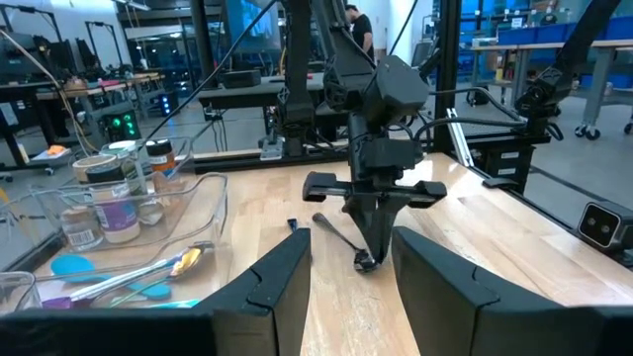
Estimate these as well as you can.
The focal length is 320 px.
Prompt: how far away is the surface at x=97, y=193 from the camera in this shot
Response: I'd say 0.444 meters.

Prompt: Work out how far the surface at x=611, y=189 is from the camera's viewpoint.
Response: Around 2.199 meters.

Prompt: Depth estimate for the surface at x=462, y=307, please.
Response: It's 0.062 meters away.

Prompt: Which object lies further away from the lens, the surface at x=352, y=96 or the surface at x=116, y=44?
Response: The surface at x=116, y=44, by depth.

Prompt: Quick one: depth of the surface at x=461, y=218?
Response: Approximately 0.483 meters.

